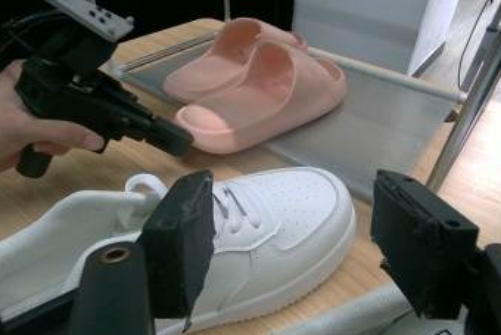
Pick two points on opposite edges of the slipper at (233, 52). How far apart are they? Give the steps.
Physical span ≈ 18.2 cm
Edges: (164, 83), (281, 31)
Span in pixels = √((281 - 164)² + (83 - 31)²) = 128 px
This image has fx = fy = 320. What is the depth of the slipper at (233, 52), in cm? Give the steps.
Distance = focal length · physical span / span in pixels = 320 · 18.2 / 128 = 45.5 cm
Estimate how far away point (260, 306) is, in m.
0.210
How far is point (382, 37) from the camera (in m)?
1.657
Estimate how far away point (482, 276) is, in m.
0.071
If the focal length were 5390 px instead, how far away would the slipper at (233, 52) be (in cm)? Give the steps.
Distance = focal length · physical span / span in pixels = 5390 · 18.2 / 128 = 766.4 cm
